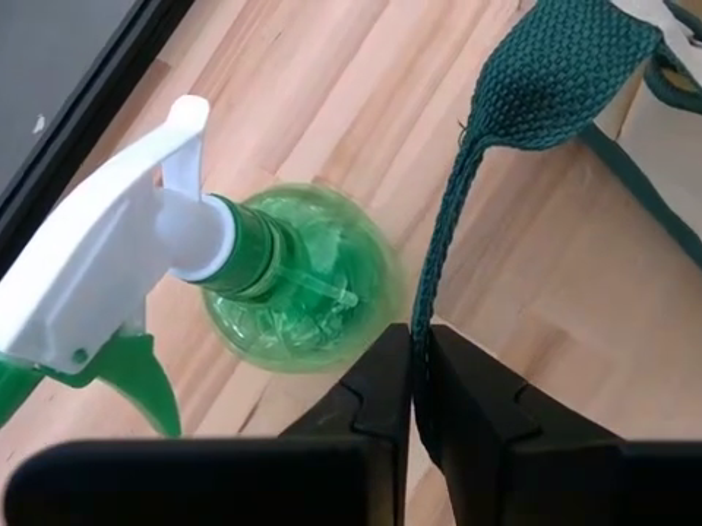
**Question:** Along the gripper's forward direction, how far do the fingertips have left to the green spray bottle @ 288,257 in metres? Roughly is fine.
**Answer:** 0.07 metres.

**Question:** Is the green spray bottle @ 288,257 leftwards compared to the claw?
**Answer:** Yes.

